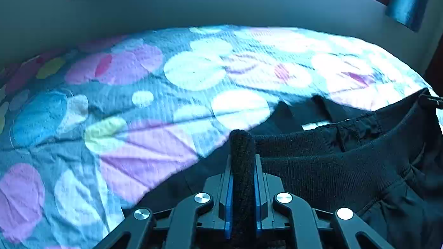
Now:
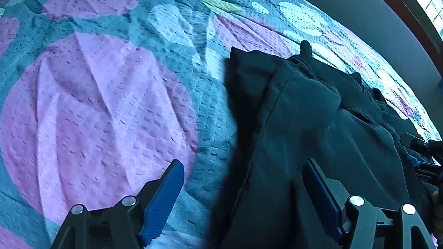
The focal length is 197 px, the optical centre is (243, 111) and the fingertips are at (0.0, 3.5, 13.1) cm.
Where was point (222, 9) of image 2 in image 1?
[106, 136]
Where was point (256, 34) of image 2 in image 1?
[144, 152]
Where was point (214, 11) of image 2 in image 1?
[97, 153]
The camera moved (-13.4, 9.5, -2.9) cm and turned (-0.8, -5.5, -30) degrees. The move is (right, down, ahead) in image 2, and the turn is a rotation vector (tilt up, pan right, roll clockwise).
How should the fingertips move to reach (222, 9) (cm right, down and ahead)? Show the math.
In image 1: (106, 136)
Lens distortion: too large to triangulate
Estimated depth ≈ 27.1 cm
Right of the camera ≈ -3.3 cm
Down from the camera ≈ -15.6 cm
From the fingertips = (right, down, depth) − fingertips = (-3.3, -15.6, 27.1) − (0.0, 3.5, 13.1) = (-3.3, -19.1, 14.0) cm
If I closed now, would that point be between the fingertips? no
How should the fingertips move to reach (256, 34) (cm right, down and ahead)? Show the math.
In image 1: (144, 152)
Lens distortion: too large to triangulate
Estimated depth ≈ 26.8 cm
Right of the camera ≈ 1.8 cm
Down from the camera ≈ -11.1 cm
From the fingertips = (right, down, depth) − fingertips = (1.8, -11.1, 26.8) − (0.0, 3.5, 13.1) = (1.8, -14.6, 13.7) cm
If I closed now, would that point be between the fingertips? no
